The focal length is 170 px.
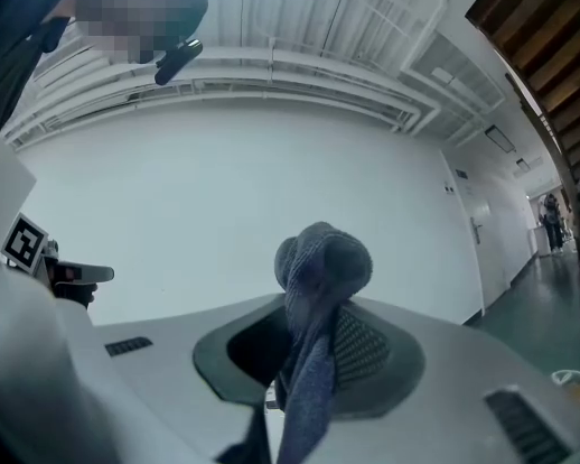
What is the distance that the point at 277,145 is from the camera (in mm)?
1188

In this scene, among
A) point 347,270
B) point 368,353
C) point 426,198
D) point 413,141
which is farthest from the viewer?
point 413,141

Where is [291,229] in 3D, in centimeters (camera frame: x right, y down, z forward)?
(1.0, -1.7, 104.5)

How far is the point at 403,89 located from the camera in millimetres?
968

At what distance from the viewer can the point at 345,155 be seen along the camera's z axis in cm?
125.7

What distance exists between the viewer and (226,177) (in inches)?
42.06

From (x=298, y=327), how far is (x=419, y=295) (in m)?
1.43

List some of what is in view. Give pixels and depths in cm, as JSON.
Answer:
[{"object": "blue-grey cloth", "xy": [324, 265], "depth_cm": 9.2}]

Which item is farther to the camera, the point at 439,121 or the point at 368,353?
the point at 439,121

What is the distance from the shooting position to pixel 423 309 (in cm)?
102.2

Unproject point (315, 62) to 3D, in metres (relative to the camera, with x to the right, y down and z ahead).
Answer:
(0.148, -1.222, 0.860)

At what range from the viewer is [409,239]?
1149 mm

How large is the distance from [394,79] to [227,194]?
178.0 cm

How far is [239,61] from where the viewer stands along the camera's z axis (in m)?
0.94

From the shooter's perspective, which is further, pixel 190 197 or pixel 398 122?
pixel 398 122

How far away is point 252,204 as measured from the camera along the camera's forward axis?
3.445 ft

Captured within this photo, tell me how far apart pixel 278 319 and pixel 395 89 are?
5.933 feet

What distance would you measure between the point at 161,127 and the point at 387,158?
2.04 meters
